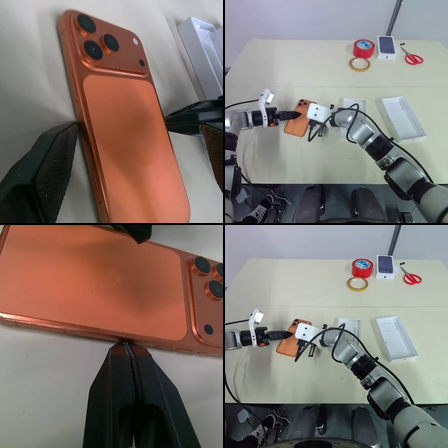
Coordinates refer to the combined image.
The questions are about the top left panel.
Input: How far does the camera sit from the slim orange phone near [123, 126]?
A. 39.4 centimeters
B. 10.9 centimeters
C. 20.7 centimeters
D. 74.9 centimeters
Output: B
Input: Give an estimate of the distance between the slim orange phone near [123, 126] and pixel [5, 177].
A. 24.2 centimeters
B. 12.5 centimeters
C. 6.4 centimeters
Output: C
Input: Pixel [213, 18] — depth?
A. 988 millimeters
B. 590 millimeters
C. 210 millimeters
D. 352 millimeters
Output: D
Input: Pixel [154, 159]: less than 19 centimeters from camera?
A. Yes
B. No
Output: A
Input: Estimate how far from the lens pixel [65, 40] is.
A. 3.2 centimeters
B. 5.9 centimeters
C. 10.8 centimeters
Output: C
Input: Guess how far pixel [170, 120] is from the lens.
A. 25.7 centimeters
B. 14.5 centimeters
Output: B
